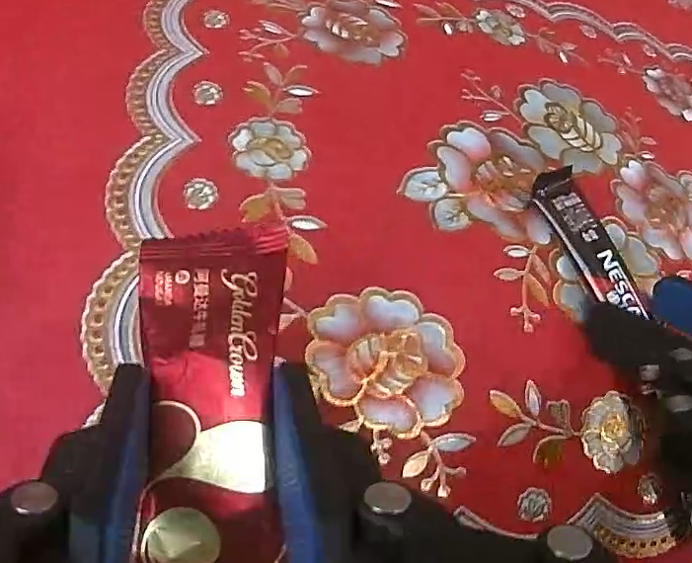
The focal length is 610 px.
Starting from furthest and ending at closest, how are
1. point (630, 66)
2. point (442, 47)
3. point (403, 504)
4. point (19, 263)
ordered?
point (630, 66), point (442, 47), point (19, 263), point (403, 504)

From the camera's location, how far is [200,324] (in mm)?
127

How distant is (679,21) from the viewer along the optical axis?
0.36 meters

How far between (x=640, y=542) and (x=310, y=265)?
0.15 meters

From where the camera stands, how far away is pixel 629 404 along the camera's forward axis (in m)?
0.20

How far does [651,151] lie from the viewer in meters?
0.27

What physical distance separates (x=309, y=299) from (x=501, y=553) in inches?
4.37

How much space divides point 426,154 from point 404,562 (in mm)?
170

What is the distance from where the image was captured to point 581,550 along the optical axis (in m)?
0.07

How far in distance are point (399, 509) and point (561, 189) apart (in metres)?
0.17

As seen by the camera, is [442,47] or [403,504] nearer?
[403,504]

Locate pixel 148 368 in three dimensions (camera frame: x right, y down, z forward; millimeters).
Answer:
(-41, 19, 121)

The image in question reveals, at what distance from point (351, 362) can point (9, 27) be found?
0.18m

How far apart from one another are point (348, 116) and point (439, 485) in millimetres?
132

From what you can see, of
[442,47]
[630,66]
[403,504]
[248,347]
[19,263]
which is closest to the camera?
[403,504]

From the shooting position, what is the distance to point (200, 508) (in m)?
0.11

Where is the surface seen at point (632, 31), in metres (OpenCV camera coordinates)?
(0.186, -0.145, 0.325)

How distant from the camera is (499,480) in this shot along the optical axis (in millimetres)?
171

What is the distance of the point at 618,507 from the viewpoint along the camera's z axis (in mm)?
178

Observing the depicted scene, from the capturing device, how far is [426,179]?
21.4cm

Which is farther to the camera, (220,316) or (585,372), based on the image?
(585,372)

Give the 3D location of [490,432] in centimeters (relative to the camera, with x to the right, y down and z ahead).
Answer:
(4.5, 4.5, 17.7)

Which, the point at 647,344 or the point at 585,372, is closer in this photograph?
the point at 647,344
